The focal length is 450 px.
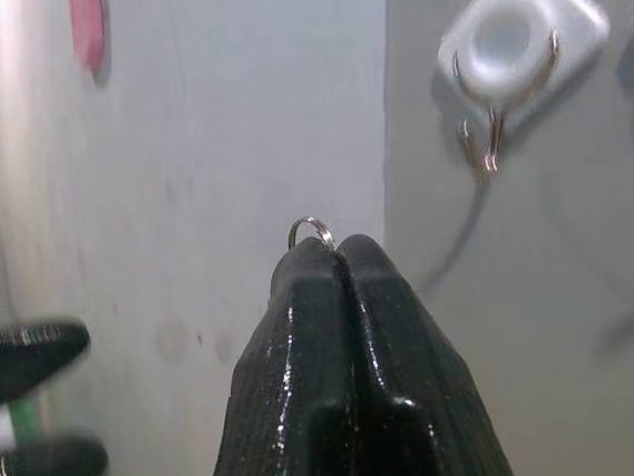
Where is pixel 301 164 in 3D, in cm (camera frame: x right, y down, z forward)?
(-0.8, -3.8, 23.4)

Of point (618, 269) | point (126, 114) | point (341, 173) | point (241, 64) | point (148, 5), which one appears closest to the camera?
point (618, 269)

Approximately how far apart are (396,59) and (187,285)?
0.257 metres

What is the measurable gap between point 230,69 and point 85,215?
421 mm

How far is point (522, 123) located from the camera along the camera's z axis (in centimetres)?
14.1

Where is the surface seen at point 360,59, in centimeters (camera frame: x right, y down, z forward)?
(1.9, -7.7, 19.4)

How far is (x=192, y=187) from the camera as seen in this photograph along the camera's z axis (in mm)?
339

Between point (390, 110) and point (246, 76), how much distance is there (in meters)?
0.114

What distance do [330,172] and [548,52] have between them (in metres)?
0.110

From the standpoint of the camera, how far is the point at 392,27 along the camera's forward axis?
7.01 inches

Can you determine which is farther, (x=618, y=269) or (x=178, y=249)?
(x=178, y=249)

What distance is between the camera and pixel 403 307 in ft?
0.231

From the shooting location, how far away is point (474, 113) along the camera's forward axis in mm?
151

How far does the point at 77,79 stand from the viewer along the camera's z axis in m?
0.538

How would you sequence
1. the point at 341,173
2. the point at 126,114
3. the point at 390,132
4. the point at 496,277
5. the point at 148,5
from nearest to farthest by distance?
the point at 496,277, the point at 390,132, the point at 341,173, the point at 148,5, the point at 126,114

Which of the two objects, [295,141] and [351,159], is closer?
[351,159]

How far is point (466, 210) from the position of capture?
0.530ft

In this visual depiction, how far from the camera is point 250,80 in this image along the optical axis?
0.260 metres

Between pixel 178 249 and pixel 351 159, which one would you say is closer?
pixel 351 159

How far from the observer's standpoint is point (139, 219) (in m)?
0.435

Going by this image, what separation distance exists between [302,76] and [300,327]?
186mm

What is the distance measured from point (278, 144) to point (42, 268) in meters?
0.818

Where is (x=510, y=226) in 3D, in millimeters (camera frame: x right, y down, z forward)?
(64, -4, 150)
